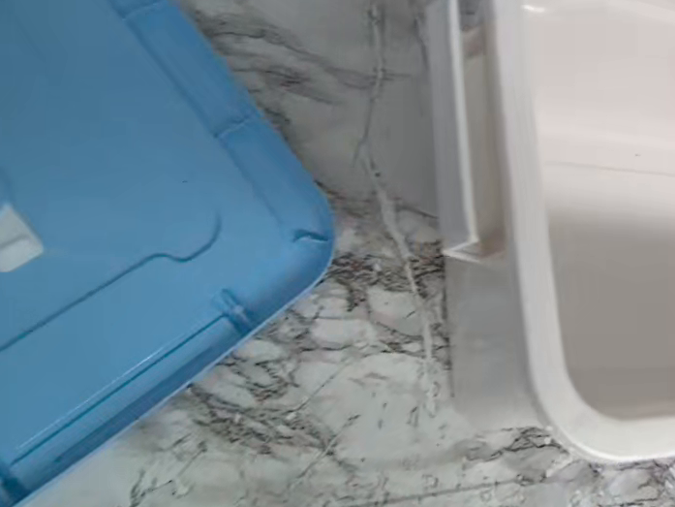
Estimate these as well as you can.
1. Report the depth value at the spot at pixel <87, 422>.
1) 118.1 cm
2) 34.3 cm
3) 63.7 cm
2
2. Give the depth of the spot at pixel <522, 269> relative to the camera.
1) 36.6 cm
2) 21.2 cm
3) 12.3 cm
2
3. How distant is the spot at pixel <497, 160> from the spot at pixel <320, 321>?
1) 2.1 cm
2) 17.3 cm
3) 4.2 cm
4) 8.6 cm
2
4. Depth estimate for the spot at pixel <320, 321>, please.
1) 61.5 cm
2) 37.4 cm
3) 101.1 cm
2
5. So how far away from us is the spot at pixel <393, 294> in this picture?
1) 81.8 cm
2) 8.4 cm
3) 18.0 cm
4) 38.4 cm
4
